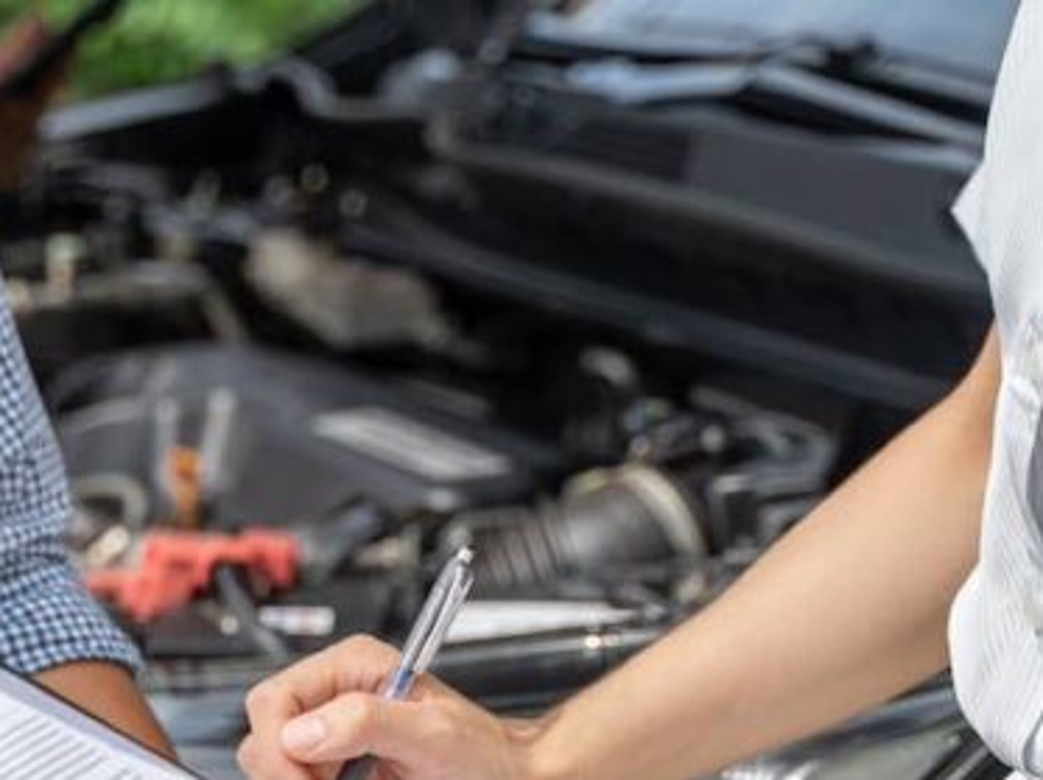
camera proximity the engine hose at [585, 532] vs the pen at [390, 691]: The pen.
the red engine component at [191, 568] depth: 2.17 m.
